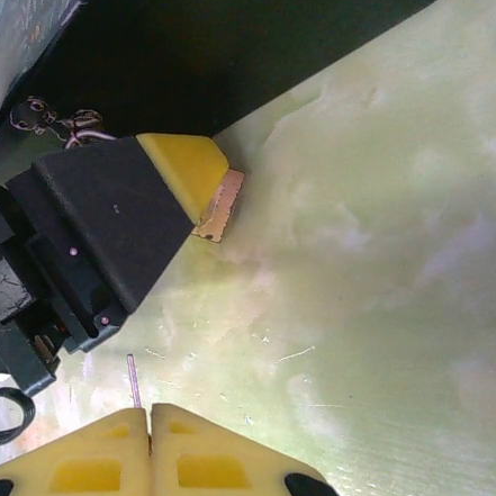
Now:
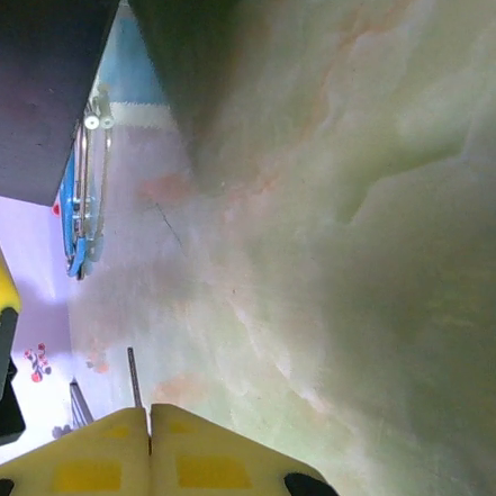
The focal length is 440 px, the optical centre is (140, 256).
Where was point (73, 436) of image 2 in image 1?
on the gripper
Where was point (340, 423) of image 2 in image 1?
[252, 261]
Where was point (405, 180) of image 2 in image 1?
[294, 114]
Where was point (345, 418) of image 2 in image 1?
[256, 255]
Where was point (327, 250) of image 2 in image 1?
[249, 163]
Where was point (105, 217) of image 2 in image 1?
hidden
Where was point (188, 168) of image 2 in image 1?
hidden
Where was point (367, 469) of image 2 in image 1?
[268, 278]
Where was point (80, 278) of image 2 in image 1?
out of view
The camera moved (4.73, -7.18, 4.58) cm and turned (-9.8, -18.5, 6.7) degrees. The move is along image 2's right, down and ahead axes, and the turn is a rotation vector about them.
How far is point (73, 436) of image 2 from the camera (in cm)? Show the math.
In image 1: it moves with the camera, so can't triangulate
Depth by eye ~ 7.7 cm
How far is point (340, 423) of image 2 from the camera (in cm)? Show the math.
In image 1: (252, 261)
Lens distortion: small
Without the rotation = (252, 261) rotated by (9.8, 18.5, -6.7) degrees = (422, 155)
Parallax in y = 155 - 423 = -268 px
Pixels from centre = 155 - 256 = -101 px
Depth = (focal length * move down - pixels from centre * move ahead) / parallax = (440 * (-7.18) - (-101) * 4.58) / (-268) = (-3159.2 - (-462.58)) / (-268) = -2696.62 / (-268) = 10.1 cm
